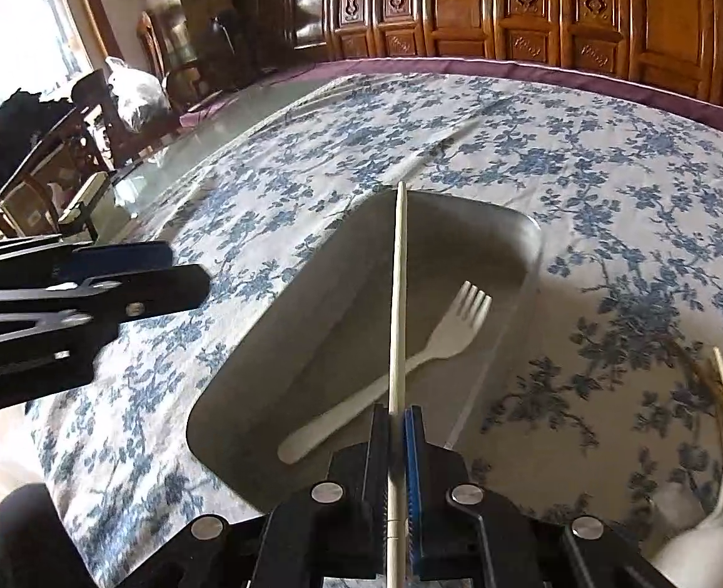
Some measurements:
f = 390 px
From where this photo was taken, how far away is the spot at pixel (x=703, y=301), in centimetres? 19.3
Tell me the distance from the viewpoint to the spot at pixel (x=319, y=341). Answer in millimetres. 247
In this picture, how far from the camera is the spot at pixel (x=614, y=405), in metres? 0.171
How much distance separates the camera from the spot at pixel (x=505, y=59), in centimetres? 103.6
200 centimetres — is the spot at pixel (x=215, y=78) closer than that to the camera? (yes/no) Yes.
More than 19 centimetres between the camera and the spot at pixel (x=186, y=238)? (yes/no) Yes.
